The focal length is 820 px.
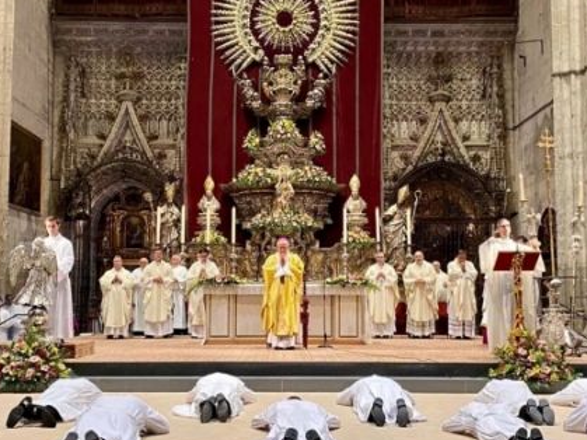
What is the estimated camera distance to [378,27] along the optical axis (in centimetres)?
2001

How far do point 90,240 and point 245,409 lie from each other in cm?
1295

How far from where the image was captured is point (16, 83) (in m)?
18.5

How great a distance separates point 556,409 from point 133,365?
5.10 meters

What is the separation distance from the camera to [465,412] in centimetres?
753

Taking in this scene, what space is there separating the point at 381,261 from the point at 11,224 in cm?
812

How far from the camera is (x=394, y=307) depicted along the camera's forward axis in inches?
663

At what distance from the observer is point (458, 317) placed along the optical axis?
678 inches

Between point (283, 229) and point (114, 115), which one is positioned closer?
point (283, 229)

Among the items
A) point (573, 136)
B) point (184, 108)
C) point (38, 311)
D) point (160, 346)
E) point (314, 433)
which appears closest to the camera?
point (314, 433)

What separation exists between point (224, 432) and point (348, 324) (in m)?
6.54

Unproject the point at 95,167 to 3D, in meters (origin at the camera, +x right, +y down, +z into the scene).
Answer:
(-5.02, -1.33, 20.78)

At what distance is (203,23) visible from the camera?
19.9 metres

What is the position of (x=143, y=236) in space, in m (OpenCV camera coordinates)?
(-3.89, 0.42, 21.26)

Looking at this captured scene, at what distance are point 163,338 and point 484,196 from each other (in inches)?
364

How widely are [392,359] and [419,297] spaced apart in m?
6.33

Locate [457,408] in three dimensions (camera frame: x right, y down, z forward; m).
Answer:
(1.77, 2.04, 8.94)

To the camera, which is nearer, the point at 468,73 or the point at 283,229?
the point at 283,229

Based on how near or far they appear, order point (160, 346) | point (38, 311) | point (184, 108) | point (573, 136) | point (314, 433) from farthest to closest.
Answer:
point (184, 108) > point (573, 136) > point (160, 346) > point (38, 311) > point (314, 433)

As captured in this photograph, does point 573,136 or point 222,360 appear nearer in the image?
point 222,360

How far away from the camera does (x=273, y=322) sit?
1225 centimetres

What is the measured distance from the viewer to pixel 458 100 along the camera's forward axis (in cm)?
2173

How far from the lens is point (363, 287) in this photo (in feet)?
44.1
